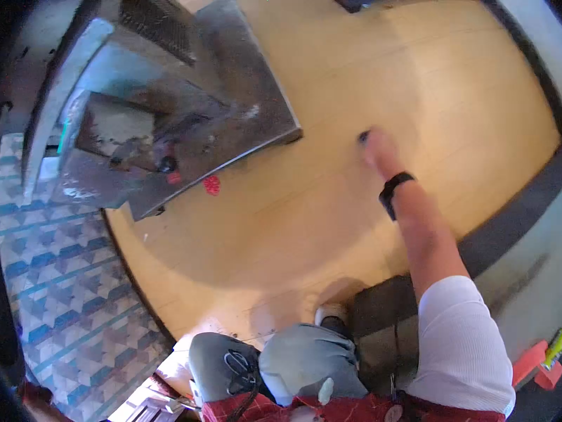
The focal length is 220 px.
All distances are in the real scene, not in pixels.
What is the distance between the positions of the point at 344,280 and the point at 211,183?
46.6 cm

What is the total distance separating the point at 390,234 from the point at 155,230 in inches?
29.97

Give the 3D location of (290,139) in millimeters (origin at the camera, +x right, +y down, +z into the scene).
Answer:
(25, -187, 542)

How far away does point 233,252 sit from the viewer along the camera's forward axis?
24.21 inches

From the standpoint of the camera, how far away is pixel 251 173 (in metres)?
0.580

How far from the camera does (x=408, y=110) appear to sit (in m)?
0.442

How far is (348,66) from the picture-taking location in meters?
0.455

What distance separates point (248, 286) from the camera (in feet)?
2.052

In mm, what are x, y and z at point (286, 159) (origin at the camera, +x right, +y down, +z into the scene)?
(13, -137, 559)

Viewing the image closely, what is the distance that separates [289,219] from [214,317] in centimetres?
46.0

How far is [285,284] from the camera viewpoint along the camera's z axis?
1.951 feet

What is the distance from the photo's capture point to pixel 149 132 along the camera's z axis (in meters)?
0.305

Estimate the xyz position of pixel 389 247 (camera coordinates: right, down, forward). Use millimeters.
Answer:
(283, 95, 508)

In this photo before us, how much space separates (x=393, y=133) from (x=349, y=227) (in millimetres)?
271

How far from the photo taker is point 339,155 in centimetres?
52.1

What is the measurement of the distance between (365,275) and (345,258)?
0.259 ft

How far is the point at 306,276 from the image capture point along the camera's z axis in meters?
0.574
